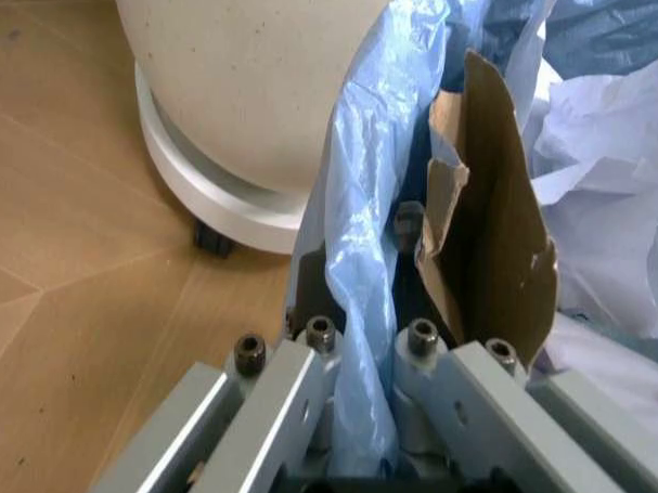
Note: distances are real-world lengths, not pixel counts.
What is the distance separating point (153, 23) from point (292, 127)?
0.410 feet

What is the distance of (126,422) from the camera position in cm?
37.7

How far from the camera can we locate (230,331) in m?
0.45

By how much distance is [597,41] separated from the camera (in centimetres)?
14.6

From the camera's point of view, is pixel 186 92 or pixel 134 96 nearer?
pixel 186 92

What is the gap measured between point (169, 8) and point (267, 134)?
0.326 feet

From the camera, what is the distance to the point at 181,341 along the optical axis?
1.392ft

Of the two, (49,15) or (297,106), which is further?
(49,15)

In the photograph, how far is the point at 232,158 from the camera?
34.1cm

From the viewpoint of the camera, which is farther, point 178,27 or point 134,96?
point 134,96

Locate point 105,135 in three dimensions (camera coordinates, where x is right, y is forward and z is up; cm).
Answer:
(-32.3, 49.6, 12.0)

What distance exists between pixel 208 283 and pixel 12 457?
23.0 cm

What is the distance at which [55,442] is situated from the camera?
352 mm

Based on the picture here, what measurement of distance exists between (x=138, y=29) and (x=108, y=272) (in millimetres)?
238

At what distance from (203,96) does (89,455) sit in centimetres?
30.1

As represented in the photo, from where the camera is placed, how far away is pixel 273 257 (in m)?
0.50

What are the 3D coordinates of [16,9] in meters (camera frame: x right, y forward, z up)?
(-0.487, 0.532, 0.277)

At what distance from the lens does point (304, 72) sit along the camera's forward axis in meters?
0.25

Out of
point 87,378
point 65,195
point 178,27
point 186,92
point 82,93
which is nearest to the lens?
point 178,27

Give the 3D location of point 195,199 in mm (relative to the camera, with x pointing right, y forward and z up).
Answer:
(-157, 409, 41)

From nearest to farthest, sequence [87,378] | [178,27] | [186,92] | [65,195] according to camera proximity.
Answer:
1. [178,27]
2. [186,92]
3. [87,378]
4. [65,195]

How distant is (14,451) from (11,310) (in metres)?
0.12

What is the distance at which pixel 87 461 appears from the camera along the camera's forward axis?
35.4cm
